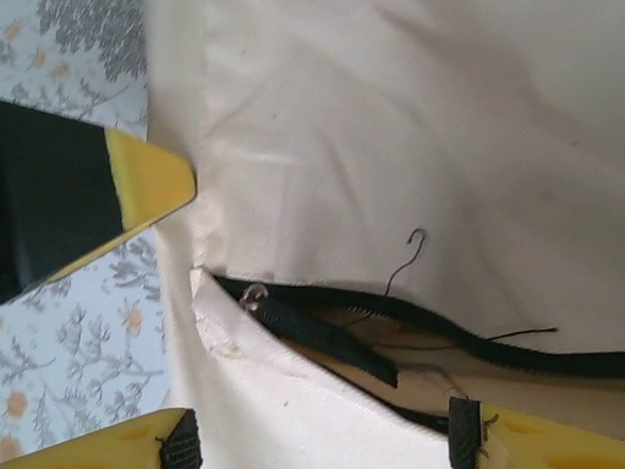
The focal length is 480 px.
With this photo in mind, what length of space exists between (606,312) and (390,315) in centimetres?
6.5

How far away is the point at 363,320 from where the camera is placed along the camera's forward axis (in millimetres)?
167

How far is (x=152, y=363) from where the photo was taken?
30.5 centimetres

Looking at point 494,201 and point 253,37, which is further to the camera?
point 253,37

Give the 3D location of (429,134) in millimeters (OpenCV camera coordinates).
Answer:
(40, -34, 164)

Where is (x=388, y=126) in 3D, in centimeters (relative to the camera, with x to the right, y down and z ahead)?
(2.7, -3.8, 16.9)

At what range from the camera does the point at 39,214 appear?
0.490 ft

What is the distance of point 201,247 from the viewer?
0.618 feet

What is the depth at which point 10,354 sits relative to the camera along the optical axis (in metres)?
0.36

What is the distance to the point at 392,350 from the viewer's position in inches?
6.56

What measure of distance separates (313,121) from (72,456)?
13.5 cm

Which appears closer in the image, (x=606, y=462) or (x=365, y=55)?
(x=606, y=462)

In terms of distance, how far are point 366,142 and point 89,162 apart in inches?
3.68

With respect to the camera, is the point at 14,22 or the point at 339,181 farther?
the point at 14,22

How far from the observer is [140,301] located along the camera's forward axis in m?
0.31

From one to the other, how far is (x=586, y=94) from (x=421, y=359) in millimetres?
99

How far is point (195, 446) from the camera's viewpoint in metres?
0.09

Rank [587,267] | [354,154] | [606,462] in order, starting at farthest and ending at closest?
[354,154], [587,267], [606,462]

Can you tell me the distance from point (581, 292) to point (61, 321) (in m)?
0.33

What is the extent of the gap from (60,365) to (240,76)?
266 mm

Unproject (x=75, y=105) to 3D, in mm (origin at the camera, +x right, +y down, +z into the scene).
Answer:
(-177, -96, 358)

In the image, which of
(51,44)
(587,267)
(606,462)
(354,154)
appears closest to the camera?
(606,462)

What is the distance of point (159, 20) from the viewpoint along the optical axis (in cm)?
19.1
